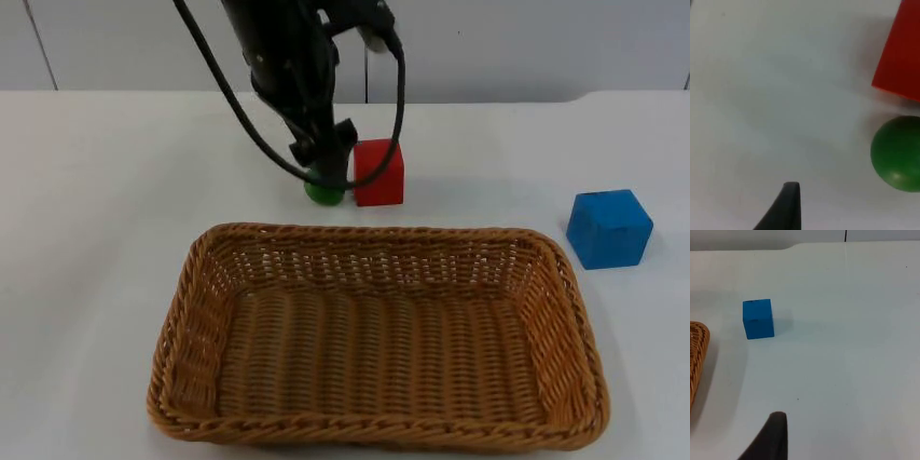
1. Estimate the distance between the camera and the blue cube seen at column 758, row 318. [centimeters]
49.2
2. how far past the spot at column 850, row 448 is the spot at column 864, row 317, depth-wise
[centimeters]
16.9
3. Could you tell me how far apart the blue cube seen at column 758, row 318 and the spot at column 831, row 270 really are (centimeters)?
25.0
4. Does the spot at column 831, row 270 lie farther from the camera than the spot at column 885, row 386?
Yes
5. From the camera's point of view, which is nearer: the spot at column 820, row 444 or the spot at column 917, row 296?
spot at column 820, row 444
